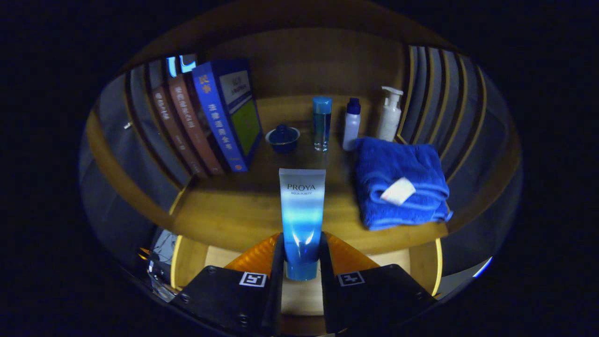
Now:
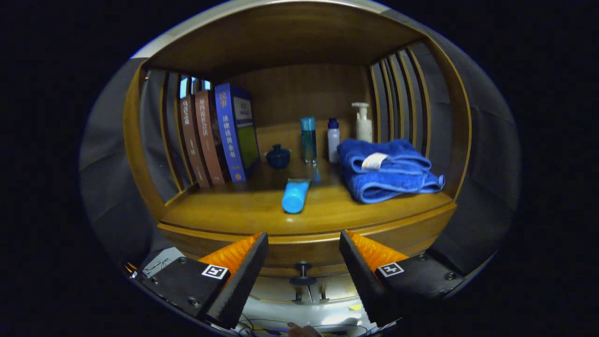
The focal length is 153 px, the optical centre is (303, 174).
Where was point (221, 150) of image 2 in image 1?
[214, 140]
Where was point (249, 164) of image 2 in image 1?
[249, 147]
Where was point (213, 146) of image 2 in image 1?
[204, 137]
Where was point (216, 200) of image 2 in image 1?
[219, 202]
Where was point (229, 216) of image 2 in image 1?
[236, 228]
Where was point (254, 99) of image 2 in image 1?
[253, 66]
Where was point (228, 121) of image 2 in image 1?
[216, 110]
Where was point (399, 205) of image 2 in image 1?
[401, 235]
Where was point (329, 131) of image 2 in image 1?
[348, 115]
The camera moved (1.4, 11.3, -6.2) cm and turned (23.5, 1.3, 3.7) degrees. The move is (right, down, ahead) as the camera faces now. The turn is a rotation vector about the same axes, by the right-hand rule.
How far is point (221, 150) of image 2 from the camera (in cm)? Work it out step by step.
Match in image 1: (214, 140)
Lens distortion: too large to triangulate
Depth ≈ 33.3 cm
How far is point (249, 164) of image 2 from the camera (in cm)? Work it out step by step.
Match in image 1: (249, 147)
Lens distortion: small
Without the rotation = (249, 147) rotated by (-23.5, -1.3, -3.7) degrees = (244, 215)
Parallax in y = 215 - 164 = 51 px
Pixels from centre = 215 - 174 = 41 px
Depth = (focal length * move down - pixels from centre * move ahead) / parallax = (153 * 11.3 - 41 * (-6.2)) / 51 = (1728.9 - (-254.2)) / 51 = 1983.1 / 51 = 38.9 cm
